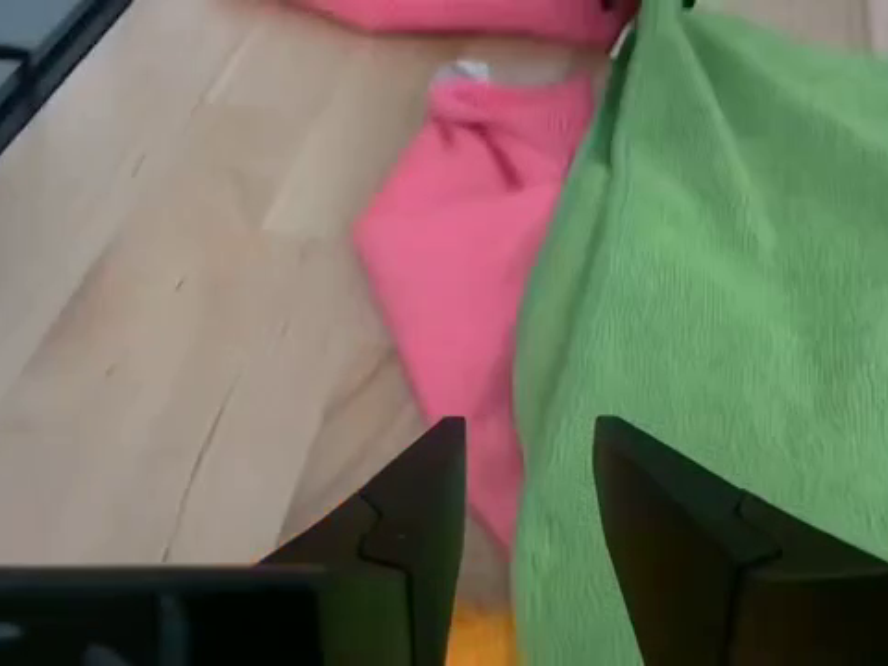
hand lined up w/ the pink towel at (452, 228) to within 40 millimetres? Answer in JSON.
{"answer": true}

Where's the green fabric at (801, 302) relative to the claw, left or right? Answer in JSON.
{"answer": "right"}

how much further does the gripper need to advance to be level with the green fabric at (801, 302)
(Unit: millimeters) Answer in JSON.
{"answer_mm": 89}

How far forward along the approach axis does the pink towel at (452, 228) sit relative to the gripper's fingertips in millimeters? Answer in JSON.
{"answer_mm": 102}

